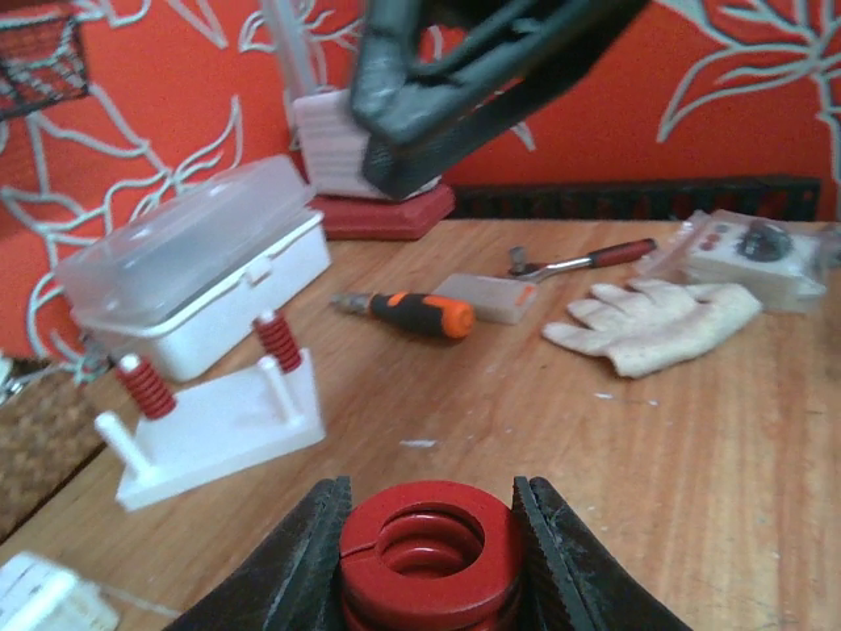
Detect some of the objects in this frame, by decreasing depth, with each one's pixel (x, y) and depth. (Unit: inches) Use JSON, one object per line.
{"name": "ratchet wrench", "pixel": [521, 268], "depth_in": 20.8}
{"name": "white plastic storage box", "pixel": [179, 285], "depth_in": 19.3}
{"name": "white plastic device", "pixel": [496, 300], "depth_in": 19.1}
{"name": "orange black screwdriver", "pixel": [426, 314], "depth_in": 18.5}
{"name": "small clear plastic box", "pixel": [147, 268], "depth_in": 18.4}
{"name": "red coiled spring", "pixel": [272, 330], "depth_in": 17.5}
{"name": "red coiled spring", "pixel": [145, 385], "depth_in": 17.1}
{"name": "white plastic device", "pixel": [217, 429], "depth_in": 16.6}
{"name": "white glove", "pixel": [656, 326], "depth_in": 16.0}
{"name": "clear plastic bag", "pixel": [783, 264], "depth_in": 15.5}
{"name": "white plastic device", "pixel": [786, 283], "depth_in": 15.4}

